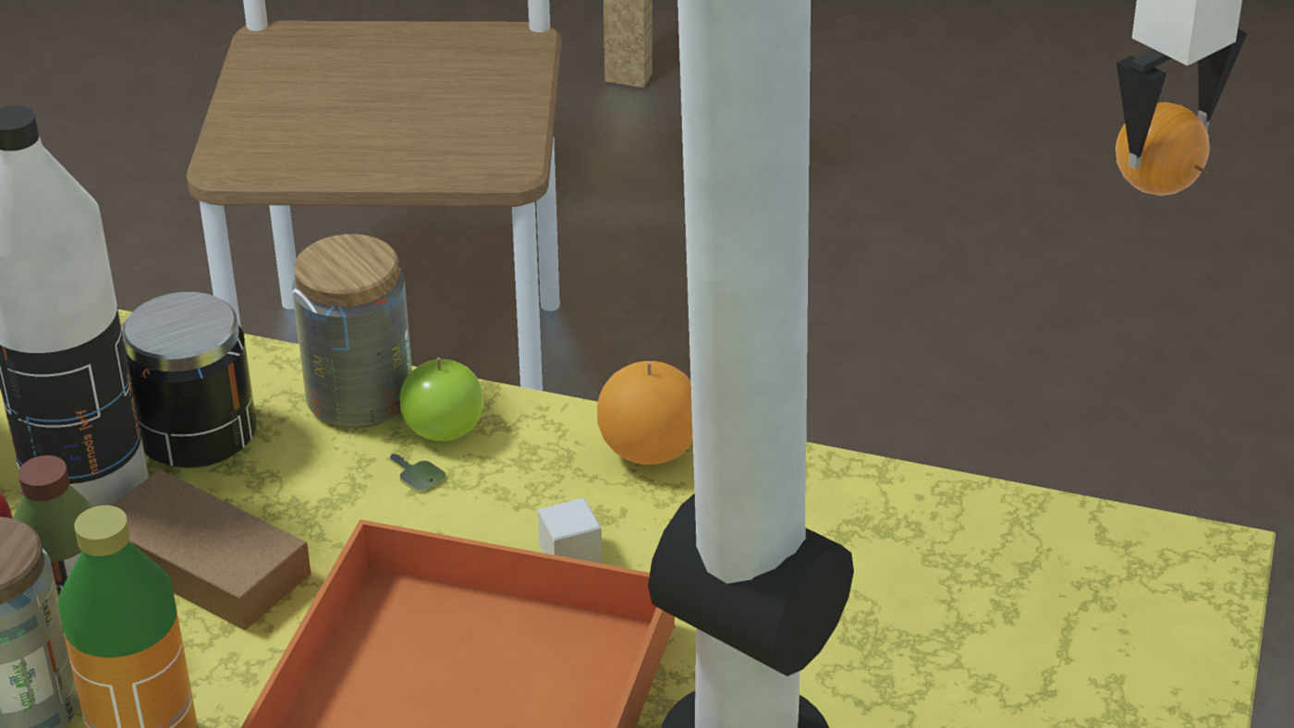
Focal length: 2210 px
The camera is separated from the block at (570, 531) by one hundred fifty-one centimetres.
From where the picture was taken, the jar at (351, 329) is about one hundred sixty centimetres away.
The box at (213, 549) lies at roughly one hundred fifty-one centimetres from the camera.
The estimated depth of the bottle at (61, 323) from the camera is one hundred forty-seven centimetres.
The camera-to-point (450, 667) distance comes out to one hundred forty-six centimetres.
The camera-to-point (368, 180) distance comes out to two hundred sixty-six centimetres.
